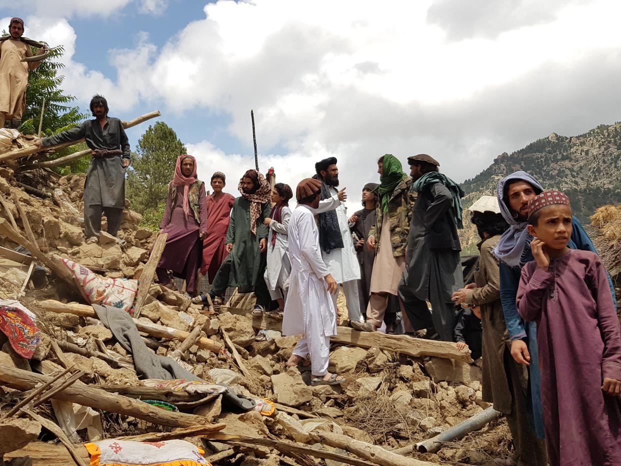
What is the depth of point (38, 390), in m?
2.46
